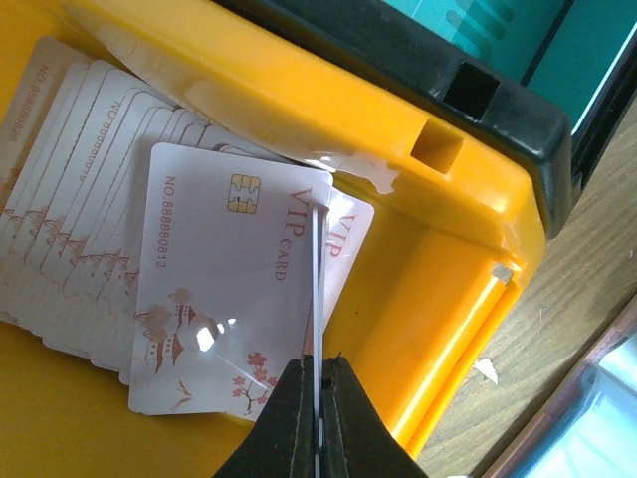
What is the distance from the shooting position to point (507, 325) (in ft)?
0.50

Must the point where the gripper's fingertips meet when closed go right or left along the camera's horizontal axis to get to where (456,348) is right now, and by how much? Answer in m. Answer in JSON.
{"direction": "right", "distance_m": 0.038}

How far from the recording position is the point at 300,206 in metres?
0.12

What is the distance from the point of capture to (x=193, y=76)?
70 mm

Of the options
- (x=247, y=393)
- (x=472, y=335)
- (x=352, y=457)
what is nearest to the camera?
(x=352, y=457)

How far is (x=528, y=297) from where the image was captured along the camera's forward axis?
0.15m

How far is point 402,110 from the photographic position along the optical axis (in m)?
0.06

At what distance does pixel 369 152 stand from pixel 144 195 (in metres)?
0.08

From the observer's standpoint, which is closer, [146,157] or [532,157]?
[532,157]

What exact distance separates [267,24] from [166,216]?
73mm

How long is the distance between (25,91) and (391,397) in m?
0.15

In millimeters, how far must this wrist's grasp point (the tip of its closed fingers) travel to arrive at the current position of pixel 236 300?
43

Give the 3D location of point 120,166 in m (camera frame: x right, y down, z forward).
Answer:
(-0.060, -0.023, 0.118)

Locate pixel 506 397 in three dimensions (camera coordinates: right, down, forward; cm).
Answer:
(7.6, 6.2, 15.6)

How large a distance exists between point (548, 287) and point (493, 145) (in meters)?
0.11

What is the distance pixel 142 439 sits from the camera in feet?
0.39

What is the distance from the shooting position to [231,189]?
0.12 metres

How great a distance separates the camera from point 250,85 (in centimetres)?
6.1

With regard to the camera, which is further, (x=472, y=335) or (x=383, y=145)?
(x=472, y=335)

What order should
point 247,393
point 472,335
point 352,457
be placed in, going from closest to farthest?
point 352,457
point 472,335
point 247,393

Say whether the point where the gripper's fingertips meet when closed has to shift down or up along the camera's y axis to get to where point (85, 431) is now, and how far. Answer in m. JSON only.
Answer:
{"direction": "down", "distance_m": 0.020}

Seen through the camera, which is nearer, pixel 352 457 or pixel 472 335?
pixel 352 457

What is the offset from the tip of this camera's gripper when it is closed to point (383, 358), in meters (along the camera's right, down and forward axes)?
(0.020, 0.002, 0.027)

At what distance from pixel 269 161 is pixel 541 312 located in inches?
4.69

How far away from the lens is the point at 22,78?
4.78 inches

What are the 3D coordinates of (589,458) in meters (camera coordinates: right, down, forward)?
(0.102, 0.081, 0.145)

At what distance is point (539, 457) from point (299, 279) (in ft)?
0.38
